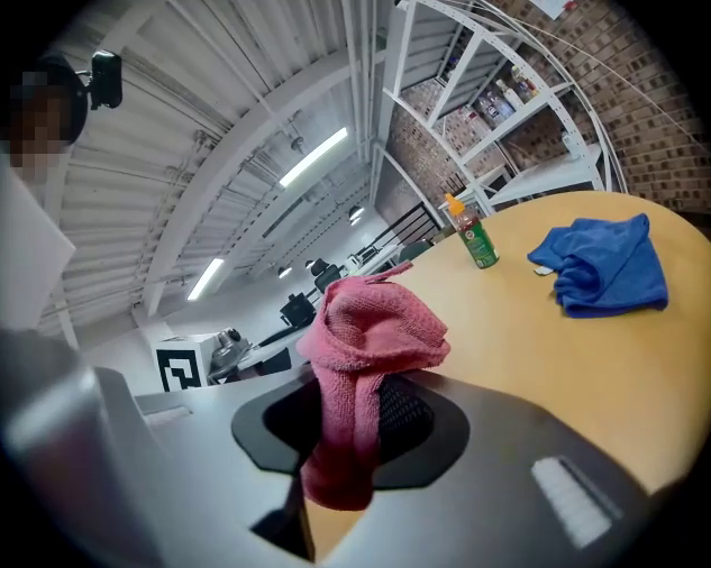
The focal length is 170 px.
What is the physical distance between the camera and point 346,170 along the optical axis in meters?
3.832

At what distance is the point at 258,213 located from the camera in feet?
10.650

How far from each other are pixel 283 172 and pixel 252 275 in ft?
12.779

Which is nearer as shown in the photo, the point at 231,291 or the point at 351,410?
the point at 351,410

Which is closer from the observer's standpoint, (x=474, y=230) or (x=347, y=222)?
(x=474, y=230)

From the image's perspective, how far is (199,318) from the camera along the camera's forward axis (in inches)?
126.23

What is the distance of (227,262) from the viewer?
3.585m

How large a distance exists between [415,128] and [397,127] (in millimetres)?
445

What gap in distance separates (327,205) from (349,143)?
215.0 cm

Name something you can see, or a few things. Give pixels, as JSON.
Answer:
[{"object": "blue cloth", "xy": [603, 266]}]

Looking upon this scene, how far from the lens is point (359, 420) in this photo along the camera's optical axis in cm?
7.1

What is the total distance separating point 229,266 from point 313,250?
244.4 cm

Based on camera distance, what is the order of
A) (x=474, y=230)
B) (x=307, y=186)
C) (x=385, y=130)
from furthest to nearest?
1. (x=307, y=186)
2. (x=385, y=130)
3. (x=474, y=230)

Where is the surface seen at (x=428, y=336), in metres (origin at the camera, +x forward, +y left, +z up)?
(0.080, -0.037, -0.026)

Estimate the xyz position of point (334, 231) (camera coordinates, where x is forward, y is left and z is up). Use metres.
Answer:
(5.020, 0.653, 1.598)

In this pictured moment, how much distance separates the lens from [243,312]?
455.0 cm

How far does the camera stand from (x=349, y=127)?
252.9 centimetres

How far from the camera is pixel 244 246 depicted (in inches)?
137.84
